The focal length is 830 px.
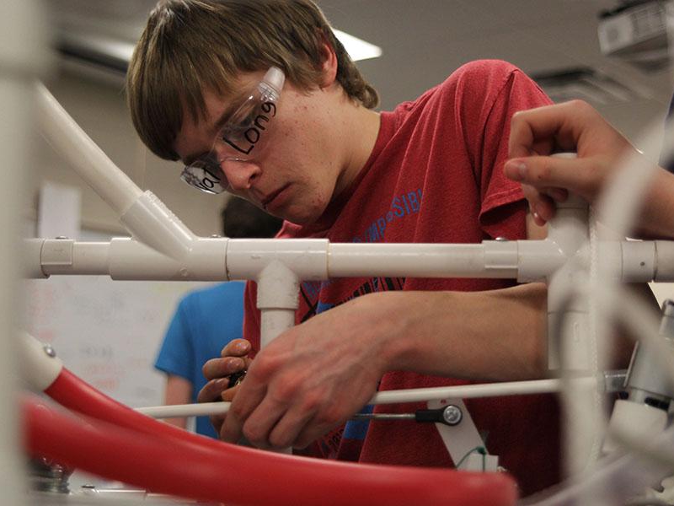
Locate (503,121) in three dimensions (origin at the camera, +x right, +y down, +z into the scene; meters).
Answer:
(0.21, -0.17, 1.04)

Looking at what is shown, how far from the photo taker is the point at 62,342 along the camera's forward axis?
405 cm

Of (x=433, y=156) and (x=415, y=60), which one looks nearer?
(x=433, y=156)

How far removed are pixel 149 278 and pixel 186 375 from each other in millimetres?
1363

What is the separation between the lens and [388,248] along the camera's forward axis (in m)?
0.79

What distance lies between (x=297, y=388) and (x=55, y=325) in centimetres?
352

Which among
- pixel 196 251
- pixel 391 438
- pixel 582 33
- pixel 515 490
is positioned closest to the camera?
pixel 515 490

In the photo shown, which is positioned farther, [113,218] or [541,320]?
[113,218]

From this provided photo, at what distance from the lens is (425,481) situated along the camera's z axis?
0.33 meters

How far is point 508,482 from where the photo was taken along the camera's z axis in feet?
1.14

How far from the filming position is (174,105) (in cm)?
116

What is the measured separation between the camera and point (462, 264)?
777 millimetres

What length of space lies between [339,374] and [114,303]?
3591 millimetres

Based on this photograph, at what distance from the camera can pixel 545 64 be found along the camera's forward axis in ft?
13.7

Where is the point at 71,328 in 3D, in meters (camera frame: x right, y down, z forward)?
(-1.30, 0.37, 4.06)

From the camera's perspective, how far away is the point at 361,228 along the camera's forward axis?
4.01 feet

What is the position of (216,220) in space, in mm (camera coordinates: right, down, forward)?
(-711, -192, 4915)

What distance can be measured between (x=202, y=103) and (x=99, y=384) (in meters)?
3.28

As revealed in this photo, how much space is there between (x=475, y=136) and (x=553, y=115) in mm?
370

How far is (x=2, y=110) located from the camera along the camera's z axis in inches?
10.6

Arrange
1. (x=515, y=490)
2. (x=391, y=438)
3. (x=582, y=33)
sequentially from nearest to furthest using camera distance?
(x=515, y=490)
(x=391, y=438)
(x=582, y=33)

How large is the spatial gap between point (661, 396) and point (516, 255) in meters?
0.29

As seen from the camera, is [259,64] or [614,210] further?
[259,64]
